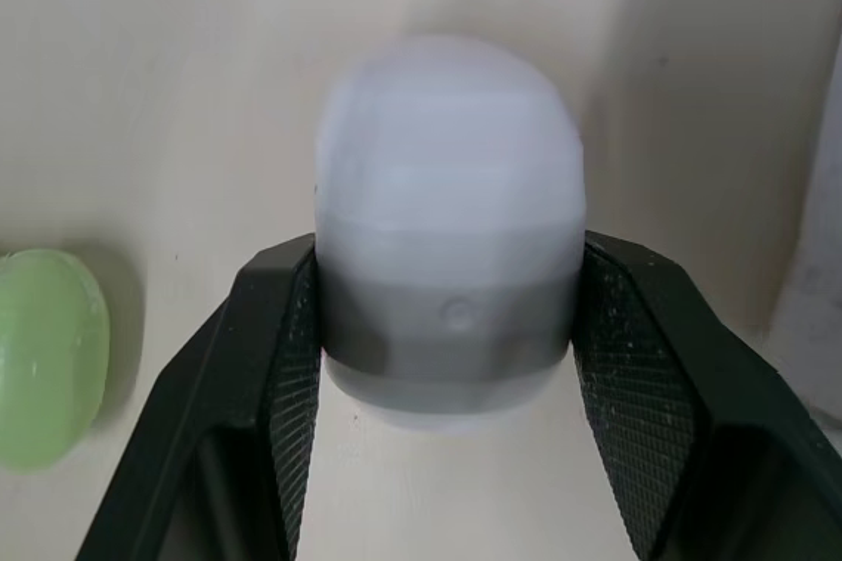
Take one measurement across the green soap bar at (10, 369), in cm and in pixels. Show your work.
Real span ≈ 4.6 cm
Opposite edges: (10, 256), (10, 465)
Span in pixels = 465 − 256 = 209 px
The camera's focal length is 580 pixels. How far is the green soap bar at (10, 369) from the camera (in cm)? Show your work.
Depth = focal length × real span ÷ span in pixels = 580 × 4.6 ÷ 209 = 12.8 cm
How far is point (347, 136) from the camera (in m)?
0.081
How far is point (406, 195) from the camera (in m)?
0.076
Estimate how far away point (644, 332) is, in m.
0.067
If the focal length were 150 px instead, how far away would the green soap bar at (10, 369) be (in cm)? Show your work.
Depth = focal length × real span ÷ span in pixels = 150 × 4.6 ÷ 209 = 3.3 cm
